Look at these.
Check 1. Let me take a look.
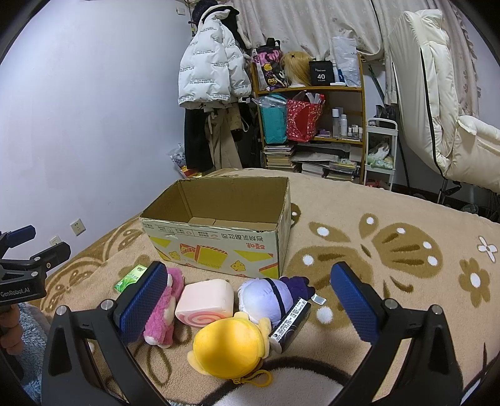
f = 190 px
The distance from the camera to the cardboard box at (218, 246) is 0.275 m.
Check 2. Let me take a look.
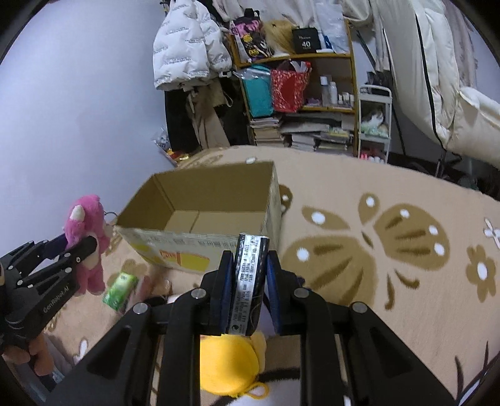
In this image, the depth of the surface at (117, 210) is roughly 1.111 m.
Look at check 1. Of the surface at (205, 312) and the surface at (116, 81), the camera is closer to the surface at (205, 312).
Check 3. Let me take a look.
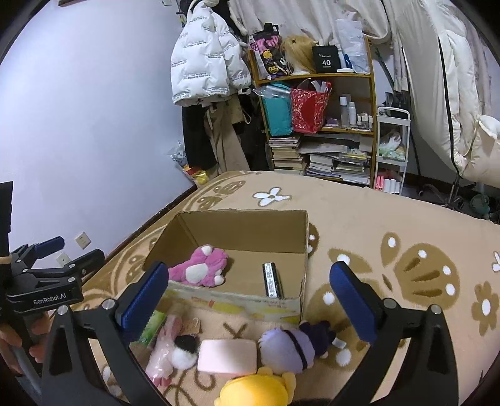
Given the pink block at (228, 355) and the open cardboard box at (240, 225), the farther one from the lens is the open cardboard box.
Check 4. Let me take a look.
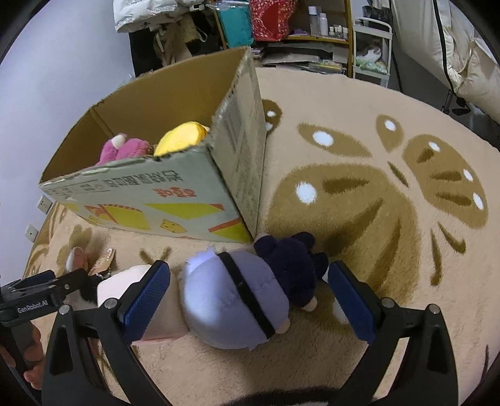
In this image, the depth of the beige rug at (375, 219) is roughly 0.147 m.
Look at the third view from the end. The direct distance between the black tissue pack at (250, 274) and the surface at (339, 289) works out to 0.188 m.
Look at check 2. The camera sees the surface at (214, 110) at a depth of 1.131 m.
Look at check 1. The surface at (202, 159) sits 1.290 m from the camera.
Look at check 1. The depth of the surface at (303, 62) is 0.897 m.
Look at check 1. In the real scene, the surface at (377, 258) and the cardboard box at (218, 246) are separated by 0.276 m, point to point.
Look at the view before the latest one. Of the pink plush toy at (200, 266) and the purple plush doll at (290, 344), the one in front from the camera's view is the purple plush doll.
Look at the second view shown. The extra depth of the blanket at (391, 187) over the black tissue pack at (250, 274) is 0.245 m.
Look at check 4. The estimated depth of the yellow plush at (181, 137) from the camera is 0.176 m.
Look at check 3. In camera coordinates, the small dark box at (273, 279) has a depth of 0.271 m.
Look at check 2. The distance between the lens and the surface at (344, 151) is 1.062 m.
